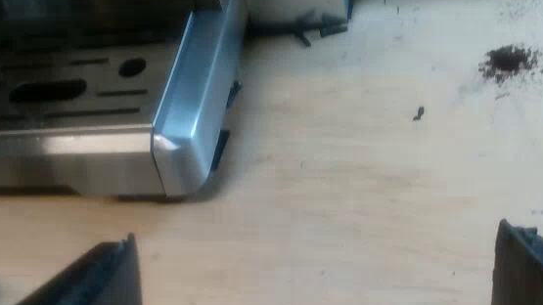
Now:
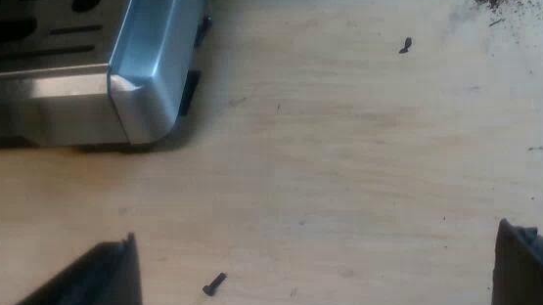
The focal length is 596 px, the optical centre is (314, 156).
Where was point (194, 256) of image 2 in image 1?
[221, 302]
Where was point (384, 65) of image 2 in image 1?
[399, 131]
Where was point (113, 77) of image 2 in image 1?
[156, 137]
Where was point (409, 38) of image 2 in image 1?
[422, 107]
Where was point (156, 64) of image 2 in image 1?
[194, 125]
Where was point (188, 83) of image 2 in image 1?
[219, 142]
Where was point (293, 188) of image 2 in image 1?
[313, 241]
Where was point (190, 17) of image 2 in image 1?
[224, 82]
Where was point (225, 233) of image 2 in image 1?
[250, 281]
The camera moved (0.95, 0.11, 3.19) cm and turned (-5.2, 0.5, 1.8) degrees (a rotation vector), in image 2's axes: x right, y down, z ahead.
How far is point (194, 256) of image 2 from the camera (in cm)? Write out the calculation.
Match in image 1: (221, 302)
Lens distortion: small
Without the rotation = (221, 302) rotated by (5.2, -0.5, -1.8) degrees = (221, 249)
Parallax in x = 221 − 194 = 27 px
Pixels from centre = 221 − 314 = -93 px
Depth = (focal length × move right − pixels from centre × move ahead) / parallax = (596 × 0.95 − (-93) × 3.19) / 27 = (566.2 − (-296.67)) / 27 = 862.87 / 27 = 32.0 cm
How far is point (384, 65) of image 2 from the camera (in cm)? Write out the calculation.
Match in image 1: (399, 131)
Lens distortion: small
Without the rotation = (399, 131) rotated by (5.2, -0.5, -1.8) degrees = (393, 74)
Parallax in x = 393 − 384 = 9 px, too small to triangulate
Depth by eye ≈ 36.3 cm
